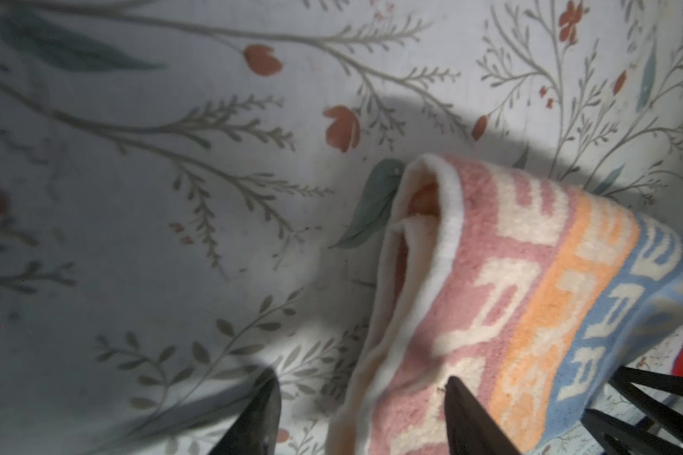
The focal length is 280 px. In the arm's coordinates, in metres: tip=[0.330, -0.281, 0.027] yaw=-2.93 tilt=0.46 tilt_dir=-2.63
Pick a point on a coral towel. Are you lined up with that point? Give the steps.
Coral towel: at (534, 284)
Where the gripper would land: (343, 365)
Offset right in the image ≈ 0.066 m
Offset up in the image ≈ 0.030 m
Image right, in the arm's axes = (cos(yaw), sin(yaw)) = (cos(-2.93), sin(-2.93)) = (-0.978, -0.210)
Image up, in the arm's axes = (-sin(yaw), cos(yaw)) = (0.210, -0.978)
Move = offset right · image right + offset up · image up = 0.066 · (-0.978, -0.210) + 0.030 · (0.210, -0.978) = (-0.058, -0.043) m
Target = tip + move = (0.330, -0.281) + (-0.058, -0.043) = (0.272, -0.324) m
Distance to move = √((-0.058)² + (-0.043)²) = 0.072 m
Lined up (within 0.02 m)? 0.072 ≥ 0.02, so no
